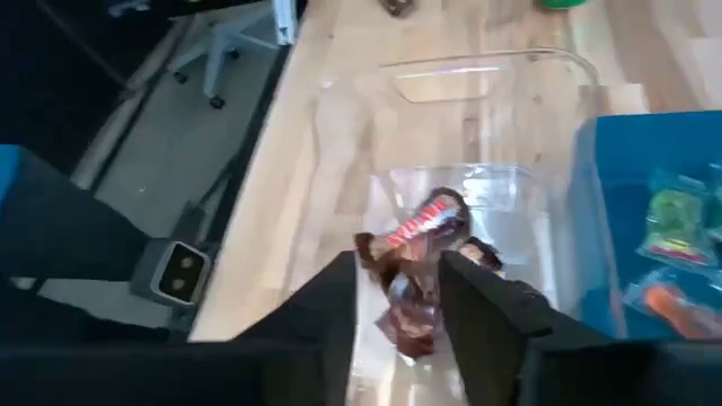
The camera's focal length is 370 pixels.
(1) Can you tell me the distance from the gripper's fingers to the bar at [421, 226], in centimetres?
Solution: I estimate 16 cm.
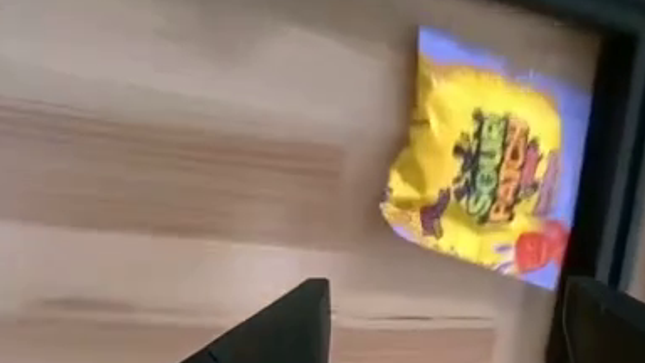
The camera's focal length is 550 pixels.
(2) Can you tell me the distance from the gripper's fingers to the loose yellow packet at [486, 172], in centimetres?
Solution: I estimate 10 cm.
